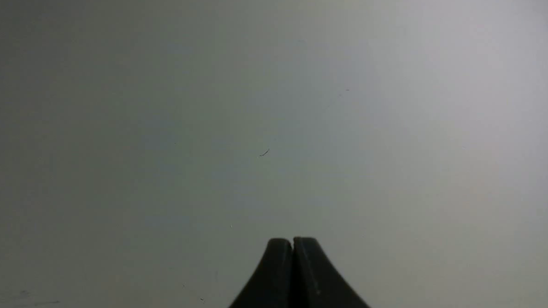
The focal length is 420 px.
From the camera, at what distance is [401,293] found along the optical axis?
2.524 ft

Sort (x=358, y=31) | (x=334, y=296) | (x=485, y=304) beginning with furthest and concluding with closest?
1. (x=358, y=31)
2. (x=485, y=304)
3. (x=334, y=296)

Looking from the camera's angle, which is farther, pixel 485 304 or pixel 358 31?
pixel 358 31

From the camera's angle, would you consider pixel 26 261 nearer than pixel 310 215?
No

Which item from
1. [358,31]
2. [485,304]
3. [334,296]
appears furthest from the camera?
[358,31]

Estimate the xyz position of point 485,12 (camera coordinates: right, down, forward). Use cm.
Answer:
(41.1, -27.5, 81.6)

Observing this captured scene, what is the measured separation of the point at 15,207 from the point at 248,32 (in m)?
0.62

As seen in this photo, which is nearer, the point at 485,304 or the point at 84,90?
the point at 485,304

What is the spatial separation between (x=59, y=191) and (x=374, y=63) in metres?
0.71

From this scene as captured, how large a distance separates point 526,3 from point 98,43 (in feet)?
2.86

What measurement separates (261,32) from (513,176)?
1.814 ft

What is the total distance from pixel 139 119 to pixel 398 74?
1.754 ft

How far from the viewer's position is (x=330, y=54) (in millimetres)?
832

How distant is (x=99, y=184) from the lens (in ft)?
2.92

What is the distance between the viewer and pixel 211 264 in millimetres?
853

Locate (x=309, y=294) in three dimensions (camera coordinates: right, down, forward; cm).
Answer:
(0.7, 2.9, 8.5)

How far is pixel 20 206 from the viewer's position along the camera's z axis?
2.980 ft

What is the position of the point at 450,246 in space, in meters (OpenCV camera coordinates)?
(0.322, 0.170, 0.759)

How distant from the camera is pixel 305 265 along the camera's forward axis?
0.10 meters

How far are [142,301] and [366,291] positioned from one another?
0.46 m

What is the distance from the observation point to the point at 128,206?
34.72 inches

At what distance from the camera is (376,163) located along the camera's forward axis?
798 millimetres

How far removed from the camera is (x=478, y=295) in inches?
29.25
